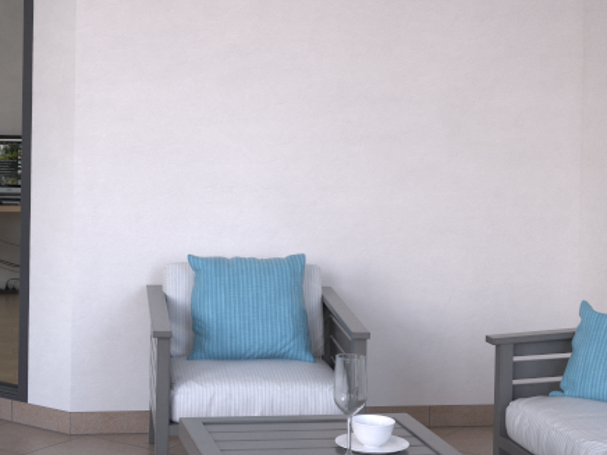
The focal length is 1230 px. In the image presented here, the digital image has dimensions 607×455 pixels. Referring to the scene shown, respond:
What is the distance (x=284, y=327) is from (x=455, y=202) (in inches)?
44.7

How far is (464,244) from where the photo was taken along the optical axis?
5.64 m

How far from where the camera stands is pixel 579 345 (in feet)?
14.9

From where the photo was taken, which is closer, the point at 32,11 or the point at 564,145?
the point at 32,11

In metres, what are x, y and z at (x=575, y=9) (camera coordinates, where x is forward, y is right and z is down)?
(5.66, 1.22, -0.99)

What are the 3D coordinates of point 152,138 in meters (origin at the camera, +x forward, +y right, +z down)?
(5.26, -0.65, -0.38)

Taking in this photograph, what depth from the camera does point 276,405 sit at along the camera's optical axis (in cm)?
461

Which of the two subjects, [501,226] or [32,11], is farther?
[501,226]

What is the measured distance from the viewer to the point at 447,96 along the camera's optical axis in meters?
5.55

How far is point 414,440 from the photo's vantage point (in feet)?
11.8

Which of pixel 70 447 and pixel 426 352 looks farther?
pixel 426 352

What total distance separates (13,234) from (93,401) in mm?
4854

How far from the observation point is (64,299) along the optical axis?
5.26 metres

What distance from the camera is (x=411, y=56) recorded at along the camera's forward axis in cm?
550

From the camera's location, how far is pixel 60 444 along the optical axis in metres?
5.14

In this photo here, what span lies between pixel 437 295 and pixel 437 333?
0.55ft

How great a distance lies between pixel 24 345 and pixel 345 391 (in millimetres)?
2498

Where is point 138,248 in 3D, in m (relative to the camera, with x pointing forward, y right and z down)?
(5.28, -0.71, 0.09)

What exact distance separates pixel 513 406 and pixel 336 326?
899mm

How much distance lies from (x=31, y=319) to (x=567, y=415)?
2.34 meters

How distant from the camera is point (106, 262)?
5255 millimetres
